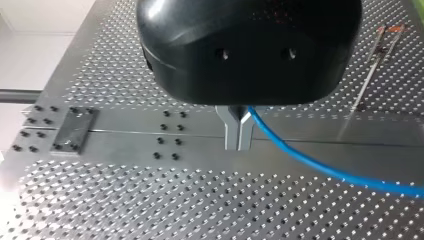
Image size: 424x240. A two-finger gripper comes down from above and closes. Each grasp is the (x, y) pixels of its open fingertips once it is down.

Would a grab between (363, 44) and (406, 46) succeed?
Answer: Yes

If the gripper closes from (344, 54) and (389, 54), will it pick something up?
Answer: No

